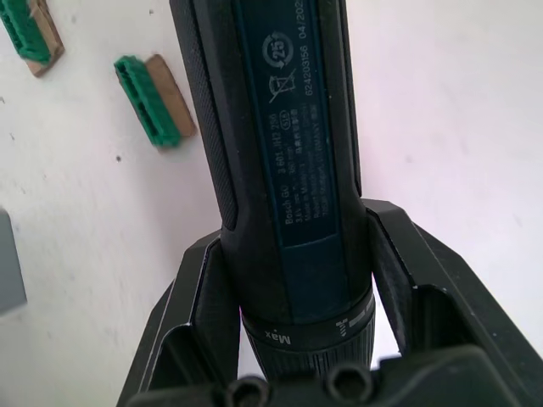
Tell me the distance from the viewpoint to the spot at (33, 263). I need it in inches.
9 inches
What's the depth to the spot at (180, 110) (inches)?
6 inches
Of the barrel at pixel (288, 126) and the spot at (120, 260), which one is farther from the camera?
The spot at (120, 260)
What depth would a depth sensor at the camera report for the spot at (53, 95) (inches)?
8 inches
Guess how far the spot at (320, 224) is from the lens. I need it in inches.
3 inches
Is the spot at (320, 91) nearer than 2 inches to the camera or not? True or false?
False
